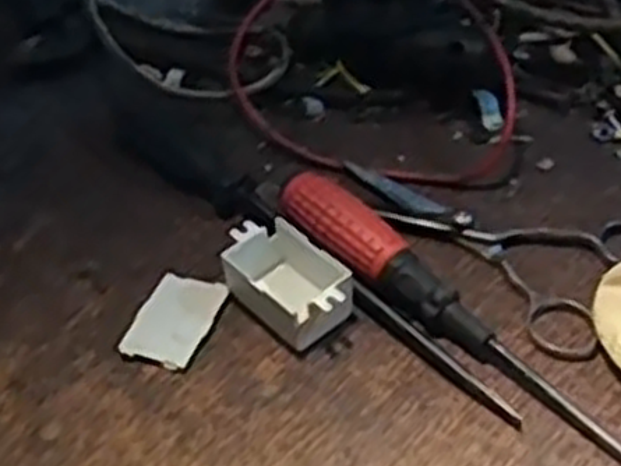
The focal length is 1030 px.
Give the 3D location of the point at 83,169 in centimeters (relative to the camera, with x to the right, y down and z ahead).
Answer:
(-9.5, -2.6, 43.8)

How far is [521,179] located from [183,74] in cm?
16.5

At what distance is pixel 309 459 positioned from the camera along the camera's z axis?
1.086 ft

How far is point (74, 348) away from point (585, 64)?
0.836 ft

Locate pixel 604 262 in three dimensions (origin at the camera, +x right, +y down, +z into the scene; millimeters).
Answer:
(111, 11, 382)

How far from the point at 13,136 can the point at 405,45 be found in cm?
17.6

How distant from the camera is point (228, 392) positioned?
35.2 cm

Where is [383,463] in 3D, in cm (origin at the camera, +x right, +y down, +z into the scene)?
(2.3, 7.4, 32.8)

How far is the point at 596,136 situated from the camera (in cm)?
43.4

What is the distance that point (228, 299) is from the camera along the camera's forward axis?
0.379 metres

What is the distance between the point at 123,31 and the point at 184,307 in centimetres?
18.6

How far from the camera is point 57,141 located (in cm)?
45.4

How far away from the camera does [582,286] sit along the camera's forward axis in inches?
14.78

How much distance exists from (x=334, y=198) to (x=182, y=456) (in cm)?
11.0

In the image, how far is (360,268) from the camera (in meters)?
0.372

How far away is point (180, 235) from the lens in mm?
407

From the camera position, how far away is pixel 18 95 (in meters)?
0.481
